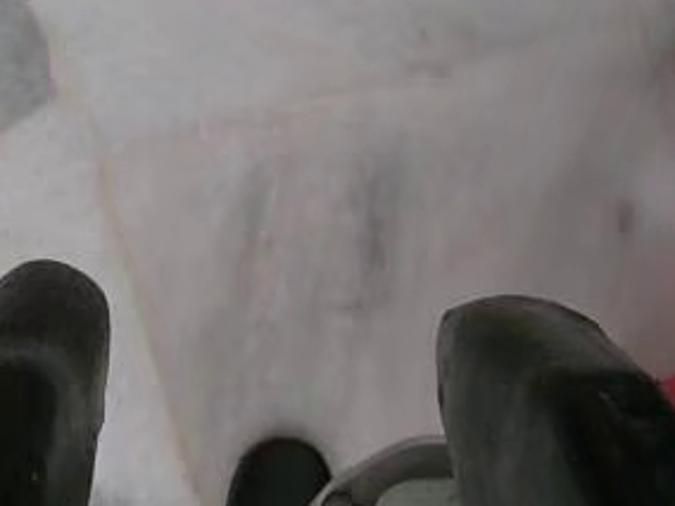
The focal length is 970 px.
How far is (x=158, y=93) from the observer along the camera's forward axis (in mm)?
651

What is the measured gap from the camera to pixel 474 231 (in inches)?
26.35

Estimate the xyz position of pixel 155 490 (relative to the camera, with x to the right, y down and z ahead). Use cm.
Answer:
(-11.8, 15.5, 61.7)

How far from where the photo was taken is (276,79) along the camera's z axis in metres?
0.664

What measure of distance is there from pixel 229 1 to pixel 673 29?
0.309 metres

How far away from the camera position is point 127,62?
650 mm

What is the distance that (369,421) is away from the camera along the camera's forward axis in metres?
0.643

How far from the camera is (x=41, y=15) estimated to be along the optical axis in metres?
0.647

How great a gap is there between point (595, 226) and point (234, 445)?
0.284 meters

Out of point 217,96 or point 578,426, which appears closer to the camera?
point 578,426

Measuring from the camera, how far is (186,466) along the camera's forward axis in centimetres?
62.2

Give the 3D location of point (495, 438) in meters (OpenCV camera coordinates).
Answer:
(0.013, 0.016, 0.087)

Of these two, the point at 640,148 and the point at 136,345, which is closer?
the point at 136,345

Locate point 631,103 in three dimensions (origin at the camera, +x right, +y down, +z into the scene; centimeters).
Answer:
(19.8, -10.2, 69.7)

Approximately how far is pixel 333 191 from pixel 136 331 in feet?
0.531

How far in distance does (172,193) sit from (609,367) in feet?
1.912

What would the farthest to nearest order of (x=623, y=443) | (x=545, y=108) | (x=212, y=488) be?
1. (x=545, y=108)
2. (x=212, y=488)
3. (x=623, y=443)

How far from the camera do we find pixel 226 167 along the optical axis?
65.1 centimetres

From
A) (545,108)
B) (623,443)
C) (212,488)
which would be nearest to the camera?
(623,443)

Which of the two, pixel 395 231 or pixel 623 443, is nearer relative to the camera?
pixel 623 443

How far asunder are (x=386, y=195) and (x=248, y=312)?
4.80 inches

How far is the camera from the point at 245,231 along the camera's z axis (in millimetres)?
647

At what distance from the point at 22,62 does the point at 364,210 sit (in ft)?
0.830
